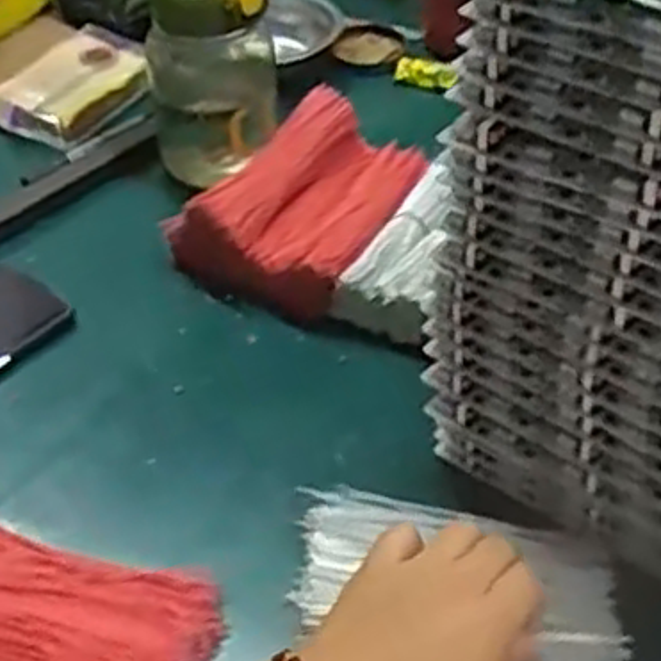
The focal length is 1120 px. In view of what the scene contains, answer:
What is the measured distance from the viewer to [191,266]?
28.79 inches

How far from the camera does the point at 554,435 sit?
55.5 centimetres

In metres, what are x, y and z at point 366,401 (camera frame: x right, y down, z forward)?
(0.021, 0.041, 0.641)

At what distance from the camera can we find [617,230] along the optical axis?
1.531 feet

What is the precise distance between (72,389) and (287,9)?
1.367 feet

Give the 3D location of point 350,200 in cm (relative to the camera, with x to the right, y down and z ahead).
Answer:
(1.3, -8.6, 74.2)

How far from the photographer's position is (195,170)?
818 millimetres

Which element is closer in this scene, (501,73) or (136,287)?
(501,73)

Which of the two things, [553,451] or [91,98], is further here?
[91,98]

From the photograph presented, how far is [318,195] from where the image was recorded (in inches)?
29.63

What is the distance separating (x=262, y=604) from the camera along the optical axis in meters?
0.57

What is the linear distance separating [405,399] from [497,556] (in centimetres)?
16.5

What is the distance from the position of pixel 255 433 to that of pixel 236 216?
150 millimetres

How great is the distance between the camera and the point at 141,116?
856mm

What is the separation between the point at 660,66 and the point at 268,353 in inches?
13.12

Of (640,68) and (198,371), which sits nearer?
(640,68)

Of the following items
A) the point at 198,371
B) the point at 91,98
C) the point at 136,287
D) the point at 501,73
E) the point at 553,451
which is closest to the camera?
the point at 501,73

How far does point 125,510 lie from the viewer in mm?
608

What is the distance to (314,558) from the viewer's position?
1.829ft

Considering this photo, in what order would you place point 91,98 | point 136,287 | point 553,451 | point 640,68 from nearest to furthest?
point 640,68 → point 553,451 → point 136,287 → point 91,98

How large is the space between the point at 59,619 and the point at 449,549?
19.0cm

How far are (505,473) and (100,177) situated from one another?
39.3 cm

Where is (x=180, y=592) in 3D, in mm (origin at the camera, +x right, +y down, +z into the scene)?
(-72, 126, 546)
